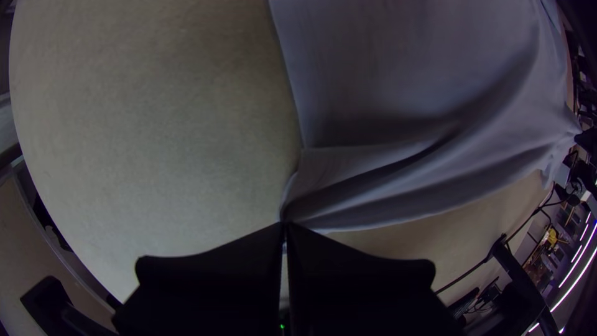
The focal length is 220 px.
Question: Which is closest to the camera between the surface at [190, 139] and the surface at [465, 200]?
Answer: surface at [190, 139]

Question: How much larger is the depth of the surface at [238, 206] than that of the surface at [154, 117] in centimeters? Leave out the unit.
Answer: 2.9

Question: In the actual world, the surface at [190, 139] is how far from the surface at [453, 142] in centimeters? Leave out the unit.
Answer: 18.0

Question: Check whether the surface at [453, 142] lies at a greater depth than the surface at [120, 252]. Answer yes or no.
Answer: no

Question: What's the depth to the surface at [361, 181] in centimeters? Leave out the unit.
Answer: 13.2

